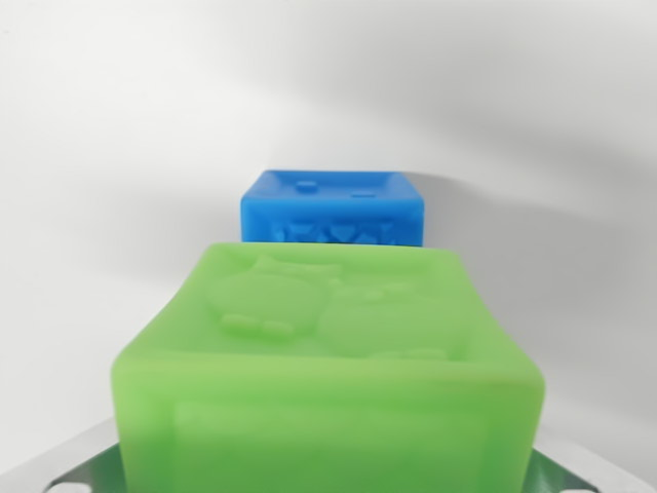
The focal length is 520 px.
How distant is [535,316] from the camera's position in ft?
0.71

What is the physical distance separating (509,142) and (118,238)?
6.14 inches

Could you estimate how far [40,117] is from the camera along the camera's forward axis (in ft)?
0.64

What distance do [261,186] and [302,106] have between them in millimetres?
41

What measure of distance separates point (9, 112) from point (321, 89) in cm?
11.6

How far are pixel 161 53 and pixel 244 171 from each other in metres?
0.05

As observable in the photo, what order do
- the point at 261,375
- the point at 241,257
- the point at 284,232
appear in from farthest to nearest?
the point at 284,232, the point at 241,257, the point at 261,375

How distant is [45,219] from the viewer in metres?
0.20

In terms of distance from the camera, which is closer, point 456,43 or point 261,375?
point 261,375

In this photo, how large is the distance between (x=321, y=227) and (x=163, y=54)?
9.2 centimetres

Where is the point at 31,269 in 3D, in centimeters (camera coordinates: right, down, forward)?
(-12.3, 0.9, 21.1)

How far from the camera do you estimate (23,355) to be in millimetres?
222

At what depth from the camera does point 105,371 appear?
22.4 cm

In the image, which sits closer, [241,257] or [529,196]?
[241,257]

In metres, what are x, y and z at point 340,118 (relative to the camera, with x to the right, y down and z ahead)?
(0.002, -0.048, 0.193)

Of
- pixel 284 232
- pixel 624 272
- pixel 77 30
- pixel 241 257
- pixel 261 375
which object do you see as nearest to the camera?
pixel 261 375

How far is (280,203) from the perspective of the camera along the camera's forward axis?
15.2 cm

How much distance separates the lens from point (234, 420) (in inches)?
2.79

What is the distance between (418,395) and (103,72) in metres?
0.17

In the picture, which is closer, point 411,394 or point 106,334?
point 411,394

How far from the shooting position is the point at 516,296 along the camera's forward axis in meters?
0.21

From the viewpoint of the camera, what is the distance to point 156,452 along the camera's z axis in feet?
0.24

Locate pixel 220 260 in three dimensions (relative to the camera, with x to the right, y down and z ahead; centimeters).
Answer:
(-2.2, 0.2, 9.9)
